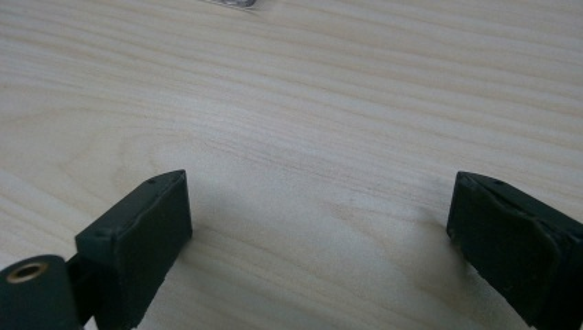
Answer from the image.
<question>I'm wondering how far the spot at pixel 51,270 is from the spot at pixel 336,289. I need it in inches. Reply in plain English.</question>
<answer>The estimated distance from the spot at pixel 51,270 to the spot at pixel 336,289 is 2.8 in.</answer>
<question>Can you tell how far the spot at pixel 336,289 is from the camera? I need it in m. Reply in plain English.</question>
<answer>The spot at pixel 336,289 lies at roughly 0.092 m from the camera.</answer>
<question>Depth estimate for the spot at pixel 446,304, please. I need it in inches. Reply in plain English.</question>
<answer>The spot at pixel 446,304 lies at roughly 3.6 in from the camera.</answer>
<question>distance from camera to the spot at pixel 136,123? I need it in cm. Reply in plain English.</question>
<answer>The spot at pixel 136,123 lies at roughly 12.2 cm from the camera.</answer>
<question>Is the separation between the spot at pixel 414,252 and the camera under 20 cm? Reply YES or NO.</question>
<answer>YES</answer>
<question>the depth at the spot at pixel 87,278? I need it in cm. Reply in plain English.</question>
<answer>The spot at pixel 87,278 is at a depth of 5.4 cm.</answer>
